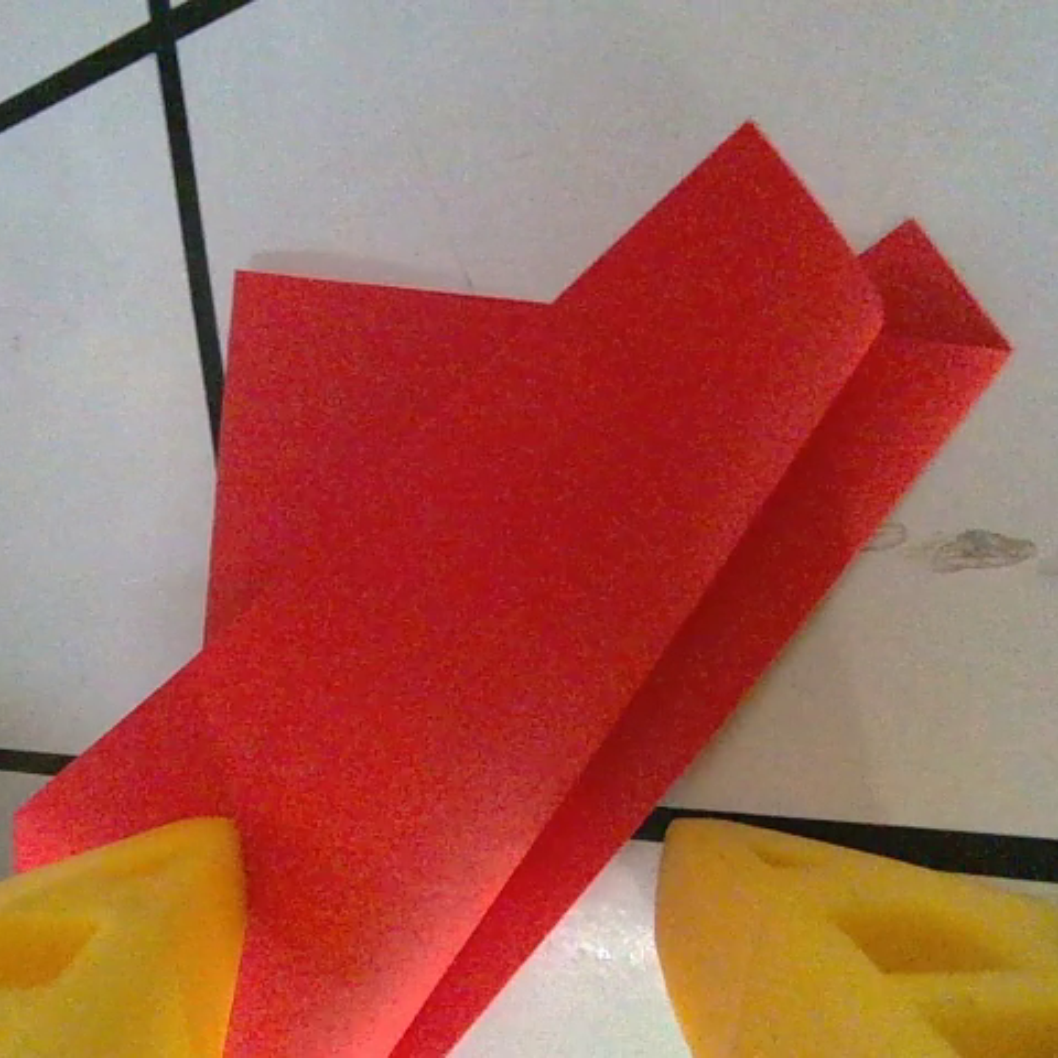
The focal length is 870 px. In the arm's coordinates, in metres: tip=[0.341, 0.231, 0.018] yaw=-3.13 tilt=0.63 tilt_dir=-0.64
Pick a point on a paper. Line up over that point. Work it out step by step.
Paper: pixel (477, 516)
Where the gripper would land: (455, 859)
Offset right in the picture ≈ 0.005 m
Offset up in the picture ≈ 0.037 m
Picture right, in the arm's axes = (cos(yaw), sin(yaw)) = (cos(-3.13), sin(-3.13)) = (-1.000, -0.012)
Picture up, in the arm's axes = (-sin(yaw), cos(yaw)) = (0.012, -1.000)
Move = offset right × picture right + offset up × picture up = 0.005 × (-1.000, -0.012) + 0.037 × (0.012, -1.000) = (-0.005, -0.037) m
Goal = tip + move = (0.341, 0.231) + (-0.005, -0.037) = (0.336, 0.194) m
Length of the move = √((-0.005)² + (-0.037)²) = 0.037 m
Lined up already (within 0.02 m)? 0.037 ≥ 0.02, so no
